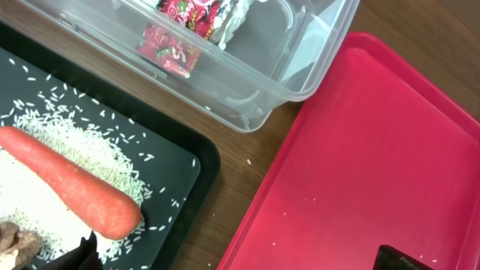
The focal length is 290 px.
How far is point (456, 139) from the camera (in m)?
0.39
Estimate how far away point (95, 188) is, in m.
0.22
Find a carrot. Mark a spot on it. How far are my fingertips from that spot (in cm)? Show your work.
Where the fingertips would meet: at (234, 260), depth ≈ 9.5 cm
Carrot: at (66, 179), depth ≈ 21.5 cm
Ahead = object depth - fingertip depth = 21.5 - 9.5 = 12.0 cm
Right of the fingertips ≈ -12.9 cm
Down from the fingertips ≈ -1.8 cm
Straight-line distance = √(ahead² + right² + down²) = √(12.0² + (-12.9)² + (-1.8)²) = 17.7 cm
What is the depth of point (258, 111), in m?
0.29
